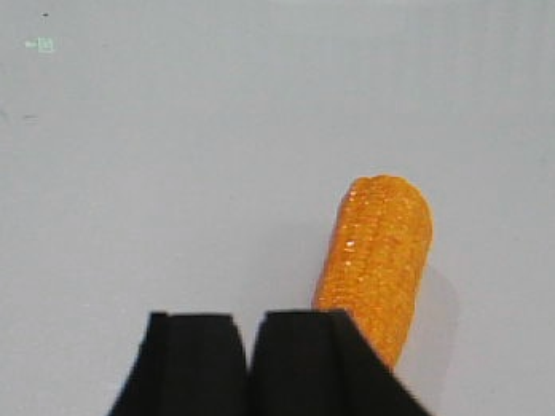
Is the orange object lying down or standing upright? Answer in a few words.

Lying down

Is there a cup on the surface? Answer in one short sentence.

No, there is no cup on the surface.

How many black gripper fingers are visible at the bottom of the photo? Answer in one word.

Two

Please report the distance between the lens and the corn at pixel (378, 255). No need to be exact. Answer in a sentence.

The distance from the camera to the corn at pixel (378, 255) comes out to 13 inches.

